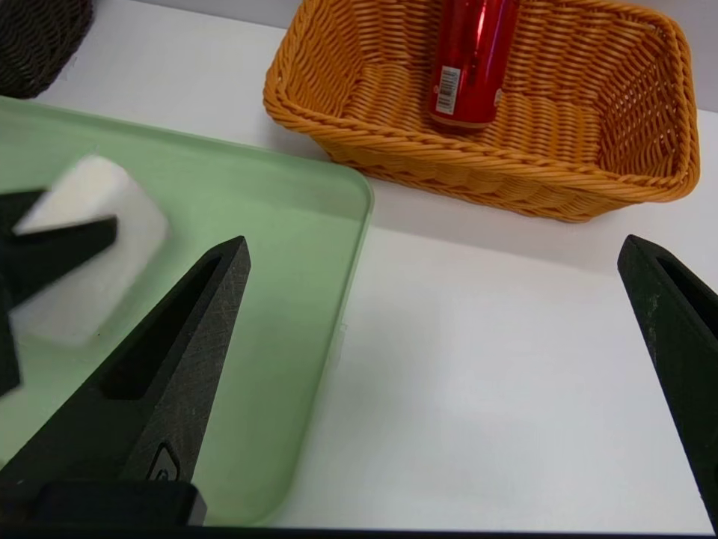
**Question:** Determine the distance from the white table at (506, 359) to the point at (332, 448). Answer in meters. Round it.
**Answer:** 0.13

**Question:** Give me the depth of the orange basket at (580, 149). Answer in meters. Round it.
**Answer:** 0.41

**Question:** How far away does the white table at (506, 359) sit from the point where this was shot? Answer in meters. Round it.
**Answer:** 0.33

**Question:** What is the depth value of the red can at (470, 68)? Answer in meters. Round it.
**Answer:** 0.37

